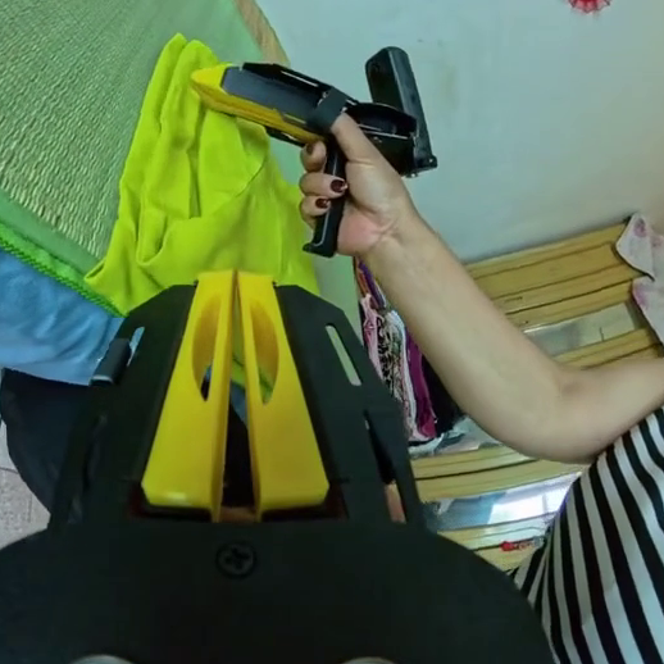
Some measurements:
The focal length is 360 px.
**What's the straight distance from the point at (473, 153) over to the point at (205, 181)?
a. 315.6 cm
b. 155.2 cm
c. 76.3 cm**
b.

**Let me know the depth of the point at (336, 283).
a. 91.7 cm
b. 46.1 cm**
a.

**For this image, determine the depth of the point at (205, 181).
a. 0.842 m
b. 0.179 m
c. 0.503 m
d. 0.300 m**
d.

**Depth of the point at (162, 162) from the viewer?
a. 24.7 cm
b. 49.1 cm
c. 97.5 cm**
a.

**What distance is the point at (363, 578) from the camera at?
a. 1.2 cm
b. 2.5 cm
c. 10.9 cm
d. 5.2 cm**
d.

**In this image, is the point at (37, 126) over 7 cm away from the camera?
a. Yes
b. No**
a.

